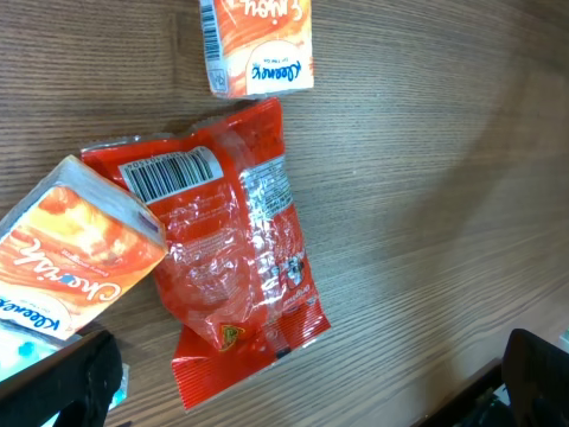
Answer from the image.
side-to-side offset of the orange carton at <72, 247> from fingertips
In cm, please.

9.5 centimetres left.

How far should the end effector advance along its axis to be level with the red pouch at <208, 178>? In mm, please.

107 millimetres.

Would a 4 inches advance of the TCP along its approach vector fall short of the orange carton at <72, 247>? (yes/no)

No.

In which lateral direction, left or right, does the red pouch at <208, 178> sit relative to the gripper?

Left.

